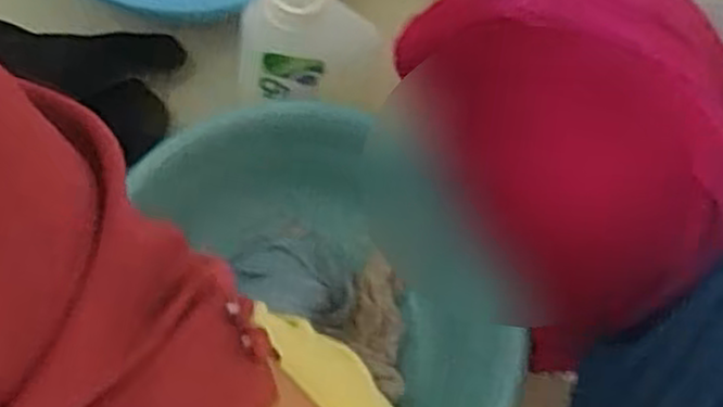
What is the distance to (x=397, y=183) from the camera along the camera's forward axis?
854 millimetres

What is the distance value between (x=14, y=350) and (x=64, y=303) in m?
0.021

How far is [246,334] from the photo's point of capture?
0.280 m

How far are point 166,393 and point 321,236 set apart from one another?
2.101ft

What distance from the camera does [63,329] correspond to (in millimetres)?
257

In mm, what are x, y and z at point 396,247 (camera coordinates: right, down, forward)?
(33, 45, 875)

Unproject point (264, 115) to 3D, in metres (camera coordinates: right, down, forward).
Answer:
(-0.102, -0.090, 0.865)

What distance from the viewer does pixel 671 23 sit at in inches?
24.89

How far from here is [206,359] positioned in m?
0.268

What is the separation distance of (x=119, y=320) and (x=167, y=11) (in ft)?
2.234

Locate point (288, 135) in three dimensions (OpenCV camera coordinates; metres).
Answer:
(-0.077, -0.070, 0.869)

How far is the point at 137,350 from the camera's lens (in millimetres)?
262

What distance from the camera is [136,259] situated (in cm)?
27.6

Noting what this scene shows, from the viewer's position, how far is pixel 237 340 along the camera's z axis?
0.911ft

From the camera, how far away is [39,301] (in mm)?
252

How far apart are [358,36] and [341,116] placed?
0.082 metres
